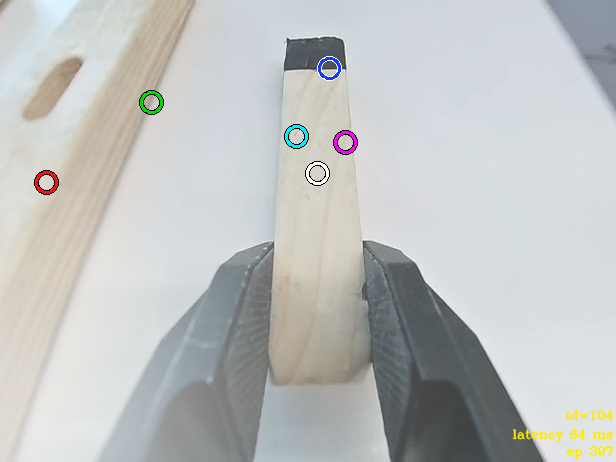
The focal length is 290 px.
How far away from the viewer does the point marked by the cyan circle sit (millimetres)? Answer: 114 millimeters
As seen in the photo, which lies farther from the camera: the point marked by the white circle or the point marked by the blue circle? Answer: the point marked by the blue circle
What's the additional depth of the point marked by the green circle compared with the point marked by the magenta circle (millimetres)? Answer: 33 millimeters
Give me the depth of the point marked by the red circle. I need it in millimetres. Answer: 105 millimeters
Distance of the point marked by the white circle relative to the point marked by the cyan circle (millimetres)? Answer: 20 millimeters
